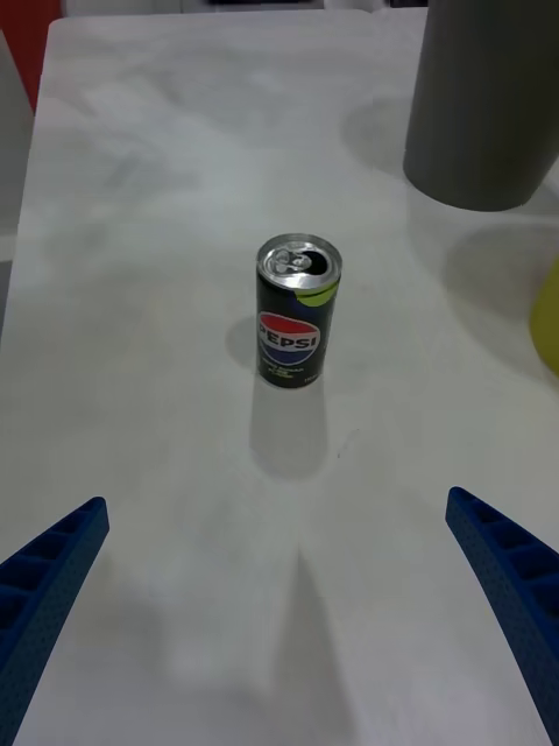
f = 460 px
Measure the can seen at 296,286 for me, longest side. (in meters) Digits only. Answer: 0.109
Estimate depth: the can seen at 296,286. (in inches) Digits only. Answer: 10.4
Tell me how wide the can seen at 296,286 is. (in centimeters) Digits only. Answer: 4.7
